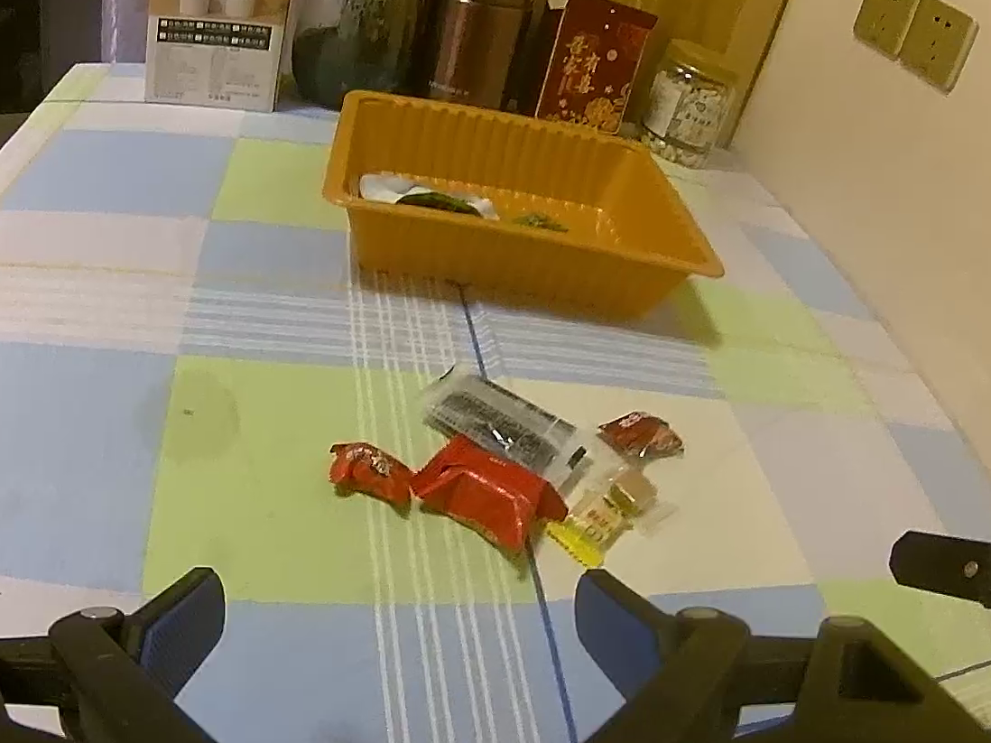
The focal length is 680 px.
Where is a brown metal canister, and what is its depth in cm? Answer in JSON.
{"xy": [476, 21], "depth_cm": 59.1}
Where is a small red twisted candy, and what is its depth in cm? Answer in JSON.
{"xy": [365, 468], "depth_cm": 31.1}
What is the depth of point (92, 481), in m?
0.29
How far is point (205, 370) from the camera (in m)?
0.36
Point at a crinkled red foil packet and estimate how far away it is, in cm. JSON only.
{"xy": [485, 487], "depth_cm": 30.4}
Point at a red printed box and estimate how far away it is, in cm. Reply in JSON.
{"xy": [591, 61], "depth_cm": 63.4}
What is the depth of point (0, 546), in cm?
25.6
